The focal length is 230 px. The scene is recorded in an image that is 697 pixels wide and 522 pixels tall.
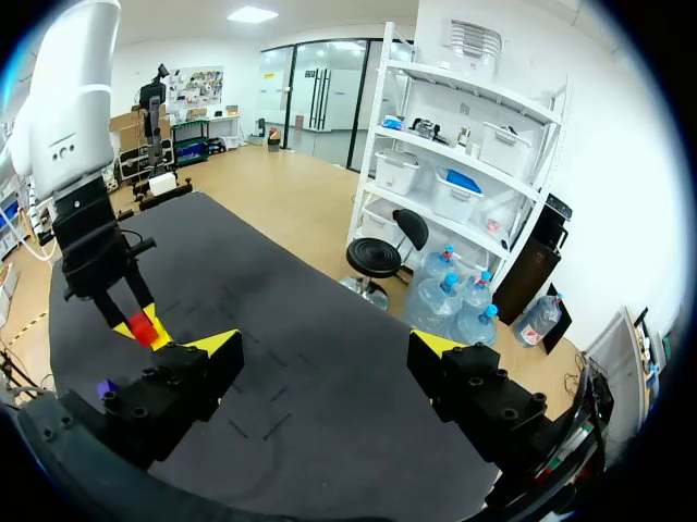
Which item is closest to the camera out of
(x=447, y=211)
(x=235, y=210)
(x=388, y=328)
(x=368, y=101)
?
(x=388, y=328)

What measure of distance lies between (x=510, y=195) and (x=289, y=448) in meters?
1.821

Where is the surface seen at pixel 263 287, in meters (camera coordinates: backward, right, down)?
(-0.454, -0.144, 0.071)

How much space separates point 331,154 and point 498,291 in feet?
10.454

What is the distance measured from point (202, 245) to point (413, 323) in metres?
1.030

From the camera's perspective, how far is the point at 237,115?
357.5cm

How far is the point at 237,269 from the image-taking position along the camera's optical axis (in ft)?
1.581

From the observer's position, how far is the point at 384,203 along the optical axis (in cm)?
173.8

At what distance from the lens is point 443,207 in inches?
48.26

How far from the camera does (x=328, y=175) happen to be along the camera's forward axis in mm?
3154

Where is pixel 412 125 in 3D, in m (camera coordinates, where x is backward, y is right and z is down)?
(-1.260, 0.510, -0.827)

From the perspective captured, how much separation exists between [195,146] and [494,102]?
4.332 m

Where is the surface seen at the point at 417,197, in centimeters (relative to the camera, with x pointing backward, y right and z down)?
(-144.3, 56.6, -37.6)

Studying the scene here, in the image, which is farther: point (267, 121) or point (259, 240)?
point (267, 121)

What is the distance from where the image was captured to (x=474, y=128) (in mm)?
1230

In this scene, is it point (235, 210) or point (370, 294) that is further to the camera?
point (235, 210)

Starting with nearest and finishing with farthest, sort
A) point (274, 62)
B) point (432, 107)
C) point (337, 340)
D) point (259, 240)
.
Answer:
1. point (337, 340)
2. point (259, 240)
3. point (432, 107)
4. point (274, 62)

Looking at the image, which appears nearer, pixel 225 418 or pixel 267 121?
pixel 225 418

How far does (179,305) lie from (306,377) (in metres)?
0.285

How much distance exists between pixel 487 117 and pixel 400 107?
0.669m

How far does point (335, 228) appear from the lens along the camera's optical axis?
82.08 inches

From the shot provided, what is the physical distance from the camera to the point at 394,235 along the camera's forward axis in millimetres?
1535

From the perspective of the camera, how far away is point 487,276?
1046 mm
